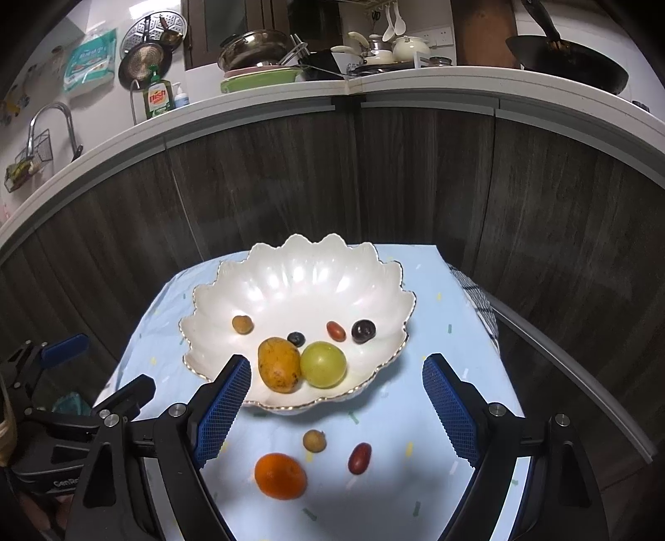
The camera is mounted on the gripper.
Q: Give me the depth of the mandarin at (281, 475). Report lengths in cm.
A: 16.3
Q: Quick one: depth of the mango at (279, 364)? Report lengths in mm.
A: 249
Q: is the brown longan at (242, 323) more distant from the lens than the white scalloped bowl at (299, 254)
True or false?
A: False
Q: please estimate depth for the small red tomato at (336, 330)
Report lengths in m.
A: 0.310
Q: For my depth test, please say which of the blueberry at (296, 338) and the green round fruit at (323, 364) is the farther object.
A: blueberry
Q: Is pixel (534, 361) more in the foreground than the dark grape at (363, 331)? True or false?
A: False
